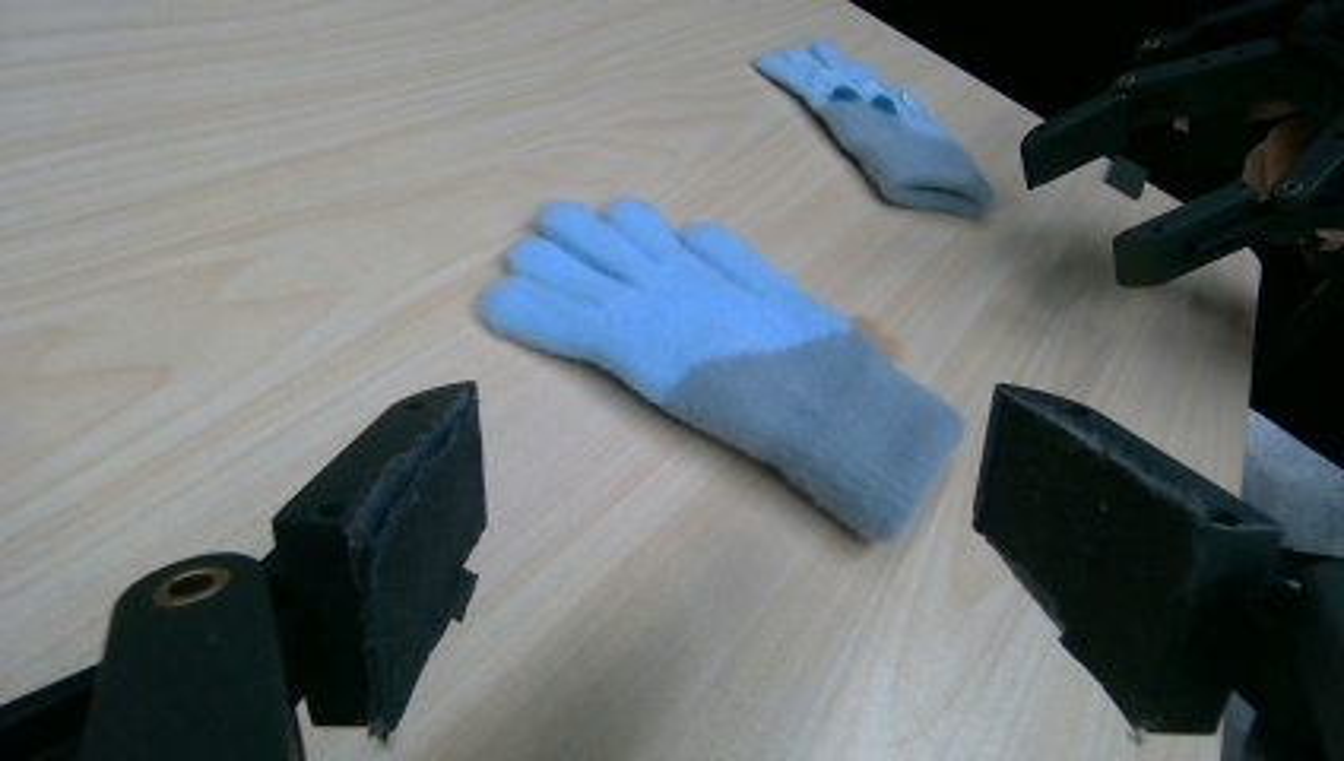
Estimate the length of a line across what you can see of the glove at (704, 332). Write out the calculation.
Real span ≈ 13.0 cm
Endpoints: (529, 235), (940, 463)
Span in the image = √((940 - 529)² + (463 - 235)²) = 470 px
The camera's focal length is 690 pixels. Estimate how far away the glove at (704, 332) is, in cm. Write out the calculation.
Depth = focal length · real span / span in the image = 690 · 13.0 / 470 = 19.1 cm
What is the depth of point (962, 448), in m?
0.20
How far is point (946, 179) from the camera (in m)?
0.29
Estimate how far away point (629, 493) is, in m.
0.16
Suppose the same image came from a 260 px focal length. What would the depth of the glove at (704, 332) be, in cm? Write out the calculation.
Depth = focal length · real span / span in the image = 260 · 13.0 / 470 = 7.2 cm
